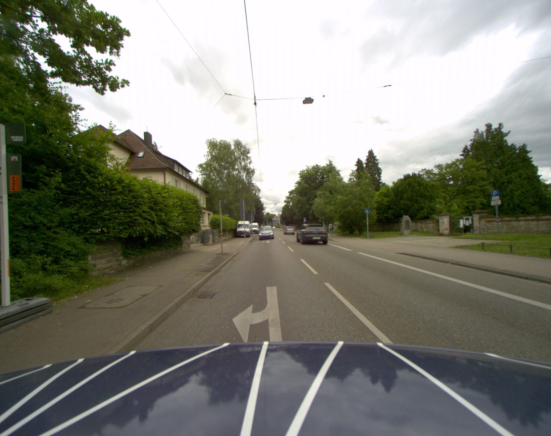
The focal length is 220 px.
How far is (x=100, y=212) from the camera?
6.17m

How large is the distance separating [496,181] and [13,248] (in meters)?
60.5

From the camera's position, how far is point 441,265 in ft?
25.5

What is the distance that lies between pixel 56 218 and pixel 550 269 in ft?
43.9

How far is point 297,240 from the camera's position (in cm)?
1938

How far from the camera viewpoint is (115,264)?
7164 millimetres

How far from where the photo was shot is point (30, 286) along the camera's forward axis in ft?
13.3

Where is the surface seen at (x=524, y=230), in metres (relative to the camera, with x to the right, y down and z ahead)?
(17.00, 0.95, 15.92)

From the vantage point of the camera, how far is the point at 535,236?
44.6 ft

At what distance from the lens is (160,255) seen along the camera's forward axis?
10.3 m

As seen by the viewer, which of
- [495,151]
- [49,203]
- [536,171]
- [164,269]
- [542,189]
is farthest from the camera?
[542,189]

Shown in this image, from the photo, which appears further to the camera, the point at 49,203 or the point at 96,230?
the point at 96,230

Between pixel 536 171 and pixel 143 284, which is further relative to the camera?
pixel 536 171

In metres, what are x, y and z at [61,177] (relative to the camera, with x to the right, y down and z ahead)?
(-6.15, -1.14, 6.15)

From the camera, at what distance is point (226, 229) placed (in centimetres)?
2678

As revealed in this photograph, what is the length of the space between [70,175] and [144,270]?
3.84m

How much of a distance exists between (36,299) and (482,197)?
54.8m

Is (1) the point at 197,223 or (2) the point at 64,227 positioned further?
(1) the point at 197,223

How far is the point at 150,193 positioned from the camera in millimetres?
8134

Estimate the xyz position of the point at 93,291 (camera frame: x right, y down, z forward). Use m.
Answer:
(-4.50, 1.81, 5.16)

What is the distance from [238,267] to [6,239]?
6.47 meters

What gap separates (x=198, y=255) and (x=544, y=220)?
21918mm

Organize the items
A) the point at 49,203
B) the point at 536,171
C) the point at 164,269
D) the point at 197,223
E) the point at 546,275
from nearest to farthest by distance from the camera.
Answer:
1. the point at 49,203
2. the point at 546,275
3. the point at 164,269
4. the point at 197,223
5. the point at 536,171
